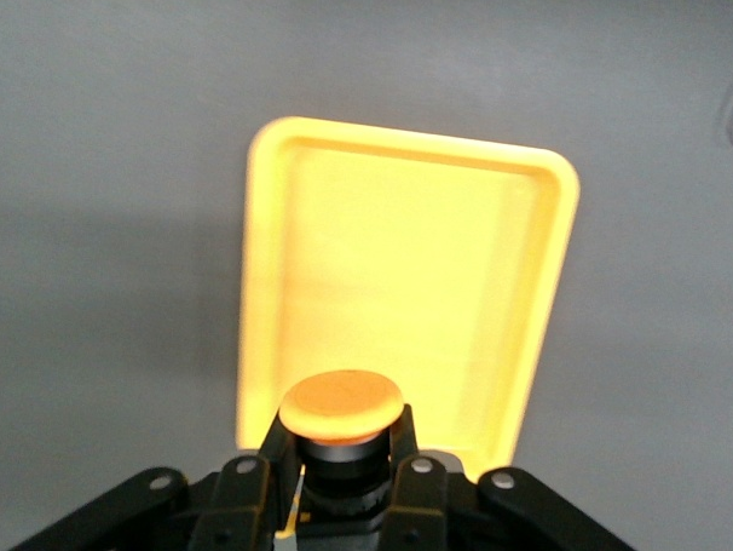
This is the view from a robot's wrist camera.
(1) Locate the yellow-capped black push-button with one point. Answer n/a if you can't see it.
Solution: [341, 405]
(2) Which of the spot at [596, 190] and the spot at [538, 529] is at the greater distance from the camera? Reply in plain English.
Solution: Farther: the spot at [596, 190]
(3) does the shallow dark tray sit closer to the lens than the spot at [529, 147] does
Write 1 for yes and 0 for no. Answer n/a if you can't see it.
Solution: n/a
